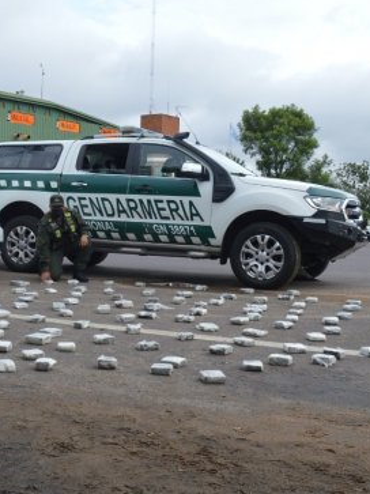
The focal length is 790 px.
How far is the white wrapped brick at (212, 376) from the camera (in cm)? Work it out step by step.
Endpoints: (198, 377), (226, 377)
Physical span ≈ 17.6 cm
Span in pixels = 226 − 198 = 28 px
Distance from the camera = focal length × physical span / span in pixels = 790 × 17.6 / 28 = 496.6 cm
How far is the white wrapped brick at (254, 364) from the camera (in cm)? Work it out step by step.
Endpoints: (240, 365), (264, 365)
Physical span ≈ 15.9 cm
Span in pixels = 264 − 240 = 24 px
Distance from the camera = focal length × physical span / span in pixels = 790 × 15.9 / 24 = 523.4 cm
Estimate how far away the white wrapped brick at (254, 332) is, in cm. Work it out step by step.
Endpoints: (242, 330), (266, 334)
Physical span ≈ 20.9 cm
Span in pixels = √((266 − 242)² + (334 − 330)²) = 24 px
Distance from the camera = focal length × physical span / span in pixels = 790 × 20.9 / 24 = 688.0 cm
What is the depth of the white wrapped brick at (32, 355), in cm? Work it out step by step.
Endpoints: (20, 355), (44, 353)
Physical span ≈ 17.1 cm
Span in pixels = √((44 − 20)² + (355 − 353)²) = 24 px
Distance from the camera = focal length × physical span / span in pixels = 790 × 17.1 / 24 = 562.9 cm
